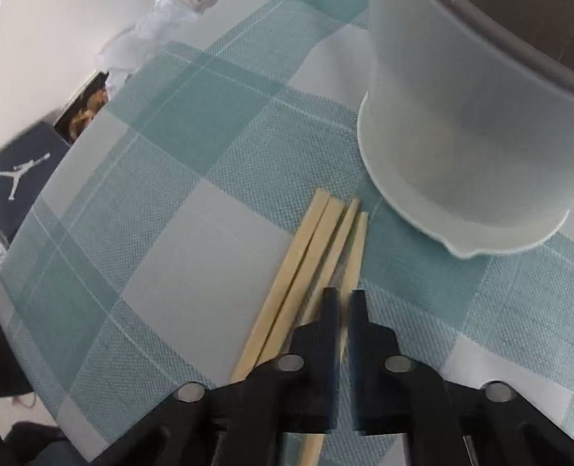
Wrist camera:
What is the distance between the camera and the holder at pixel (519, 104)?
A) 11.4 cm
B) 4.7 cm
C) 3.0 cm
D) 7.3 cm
B) 4.7 cm
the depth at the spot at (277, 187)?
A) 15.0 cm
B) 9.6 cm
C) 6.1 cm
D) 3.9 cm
A) 15.0 cm
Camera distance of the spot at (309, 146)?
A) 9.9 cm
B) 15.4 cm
B) 15.4 cm
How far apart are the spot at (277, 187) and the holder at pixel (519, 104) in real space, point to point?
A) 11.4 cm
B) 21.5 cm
A) 11.4 cm
